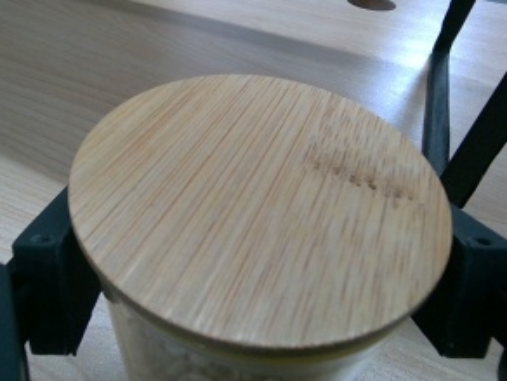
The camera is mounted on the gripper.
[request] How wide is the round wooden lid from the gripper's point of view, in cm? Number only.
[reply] 5.2
